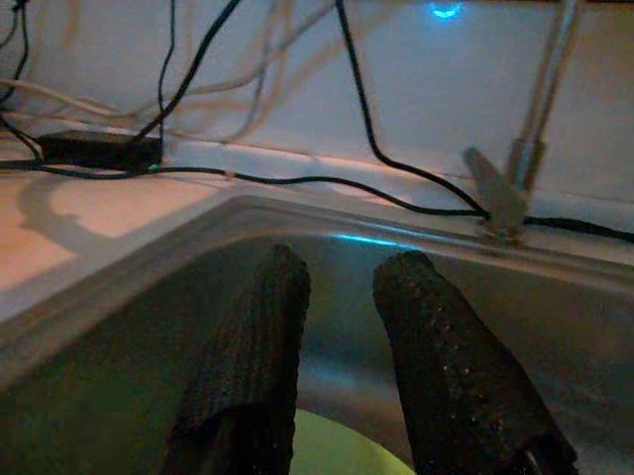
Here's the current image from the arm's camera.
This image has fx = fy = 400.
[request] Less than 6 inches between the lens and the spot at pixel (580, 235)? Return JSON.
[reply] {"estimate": false}
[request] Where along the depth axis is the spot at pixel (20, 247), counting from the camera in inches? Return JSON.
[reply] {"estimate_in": 11.2}
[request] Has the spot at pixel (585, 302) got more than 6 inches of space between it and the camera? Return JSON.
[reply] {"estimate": true}
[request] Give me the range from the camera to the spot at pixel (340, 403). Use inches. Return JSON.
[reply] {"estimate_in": 14.5}
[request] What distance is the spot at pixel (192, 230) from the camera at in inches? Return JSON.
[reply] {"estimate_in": 13.2}
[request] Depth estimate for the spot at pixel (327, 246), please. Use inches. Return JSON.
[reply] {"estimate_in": 13.9}
